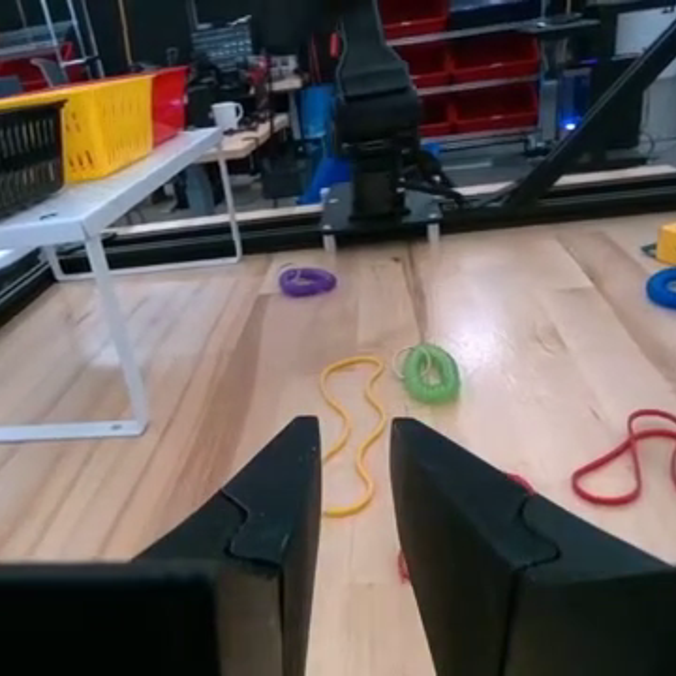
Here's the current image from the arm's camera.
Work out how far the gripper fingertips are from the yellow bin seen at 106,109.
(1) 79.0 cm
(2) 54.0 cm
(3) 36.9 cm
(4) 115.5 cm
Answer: 3
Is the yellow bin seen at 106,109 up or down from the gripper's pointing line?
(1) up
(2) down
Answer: 1
